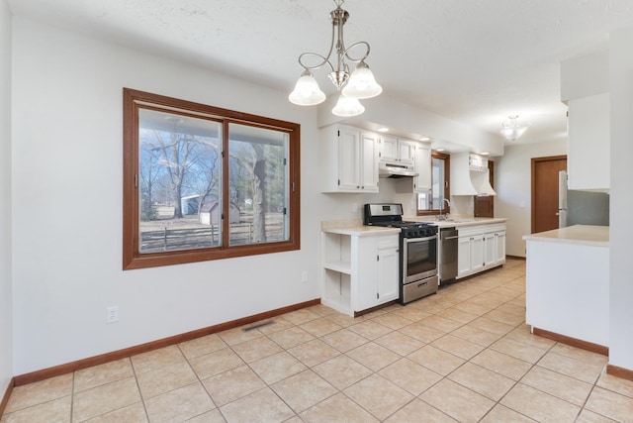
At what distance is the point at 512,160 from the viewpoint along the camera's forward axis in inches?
247

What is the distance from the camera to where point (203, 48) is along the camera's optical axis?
7.87 ft

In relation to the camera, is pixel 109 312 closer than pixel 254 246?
Yes

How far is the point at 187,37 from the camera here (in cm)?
224

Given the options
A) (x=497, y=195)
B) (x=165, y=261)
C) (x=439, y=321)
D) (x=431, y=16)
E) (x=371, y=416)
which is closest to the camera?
(x=371, y=416)

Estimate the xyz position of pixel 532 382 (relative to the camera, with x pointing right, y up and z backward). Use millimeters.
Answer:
(1456, -1153, -2008)

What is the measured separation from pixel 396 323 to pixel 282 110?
2.57 meters

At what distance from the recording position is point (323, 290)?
365 centimetres

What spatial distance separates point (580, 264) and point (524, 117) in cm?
274

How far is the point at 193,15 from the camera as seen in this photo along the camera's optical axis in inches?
78.4

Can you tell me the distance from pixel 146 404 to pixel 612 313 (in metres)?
3.19

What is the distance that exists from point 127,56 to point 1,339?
2.12 metres

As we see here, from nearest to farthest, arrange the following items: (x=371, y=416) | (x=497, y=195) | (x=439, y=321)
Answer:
(x=371, y=416) → (x=439, y=321) → (x=497, y=195)

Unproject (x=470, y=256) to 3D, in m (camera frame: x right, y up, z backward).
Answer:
(2.40, -0.69, -4.64)

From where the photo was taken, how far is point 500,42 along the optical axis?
2338 mm

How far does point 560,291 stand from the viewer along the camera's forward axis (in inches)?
102

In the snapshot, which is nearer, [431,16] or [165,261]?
[431,16]

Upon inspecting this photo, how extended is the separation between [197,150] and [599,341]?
379cm

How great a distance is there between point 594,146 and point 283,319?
3232mm

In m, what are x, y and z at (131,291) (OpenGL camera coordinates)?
(-1.51, -0.65, -2.42)

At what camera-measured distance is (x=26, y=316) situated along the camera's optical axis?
2.04 meters

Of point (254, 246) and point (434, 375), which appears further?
point (254, 246)

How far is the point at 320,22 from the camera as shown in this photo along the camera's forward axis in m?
2.06
